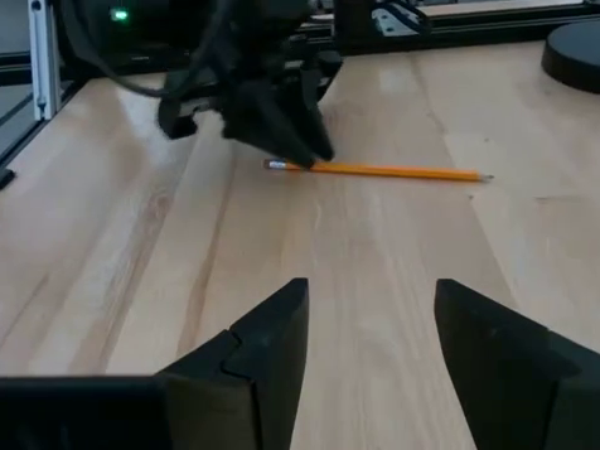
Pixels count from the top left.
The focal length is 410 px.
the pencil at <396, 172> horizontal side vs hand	right
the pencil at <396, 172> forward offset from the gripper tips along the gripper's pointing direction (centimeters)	23.1
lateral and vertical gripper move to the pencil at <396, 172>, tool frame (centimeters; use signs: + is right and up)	[4.1, -2.0]
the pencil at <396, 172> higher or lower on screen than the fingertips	higher
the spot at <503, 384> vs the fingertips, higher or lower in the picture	lower
